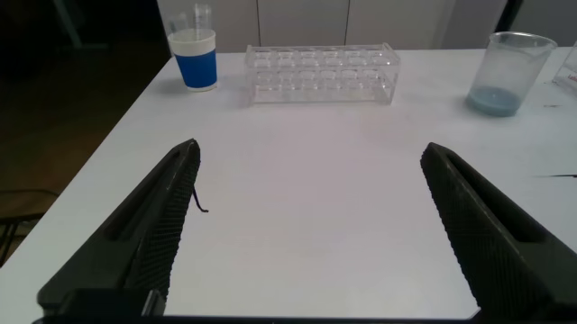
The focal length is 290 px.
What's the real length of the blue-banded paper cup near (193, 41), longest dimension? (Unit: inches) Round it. 4 inches
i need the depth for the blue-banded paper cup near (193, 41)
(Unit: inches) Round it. 18 inches
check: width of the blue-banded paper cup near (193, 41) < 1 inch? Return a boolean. False
